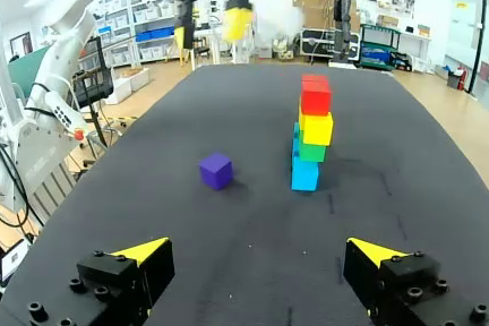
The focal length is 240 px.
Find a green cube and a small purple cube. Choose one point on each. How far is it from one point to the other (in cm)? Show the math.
Green cube: at (309, 152), depth ≈ 27.2 cm
Small purple cube: at (216, 166), depth ≈ 28.5 cm
Difference in the image plane ≈ 11.1 cm
Depth difference = 28.5 − 27.2 = 1.3 cm
Total distance = √(difference in the image plane² + depth difference²) = √(11.1² + 1.3²) = 11.2 cm
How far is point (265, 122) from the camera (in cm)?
43.7
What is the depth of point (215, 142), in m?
0.386
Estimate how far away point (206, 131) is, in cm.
41.2
